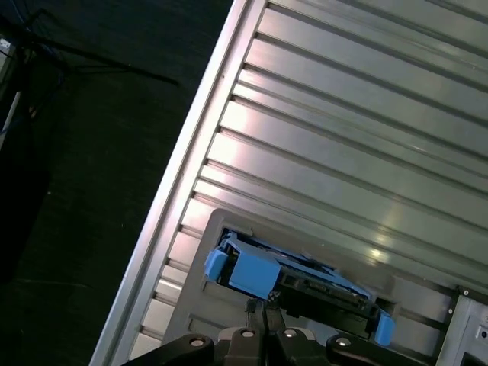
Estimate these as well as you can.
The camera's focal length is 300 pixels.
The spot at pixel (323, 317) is 0.15 m above the tabletop.
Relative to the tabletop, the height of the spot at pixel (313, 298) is 0.15 m.
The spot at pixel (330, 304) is 0.15 m above the tabletop.
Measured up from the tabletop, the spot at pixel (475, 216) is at 0.00 m.
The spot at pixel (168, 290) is 0.00 m above the tabletop.
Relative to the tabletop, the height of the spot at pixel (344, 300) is 0.15 m.
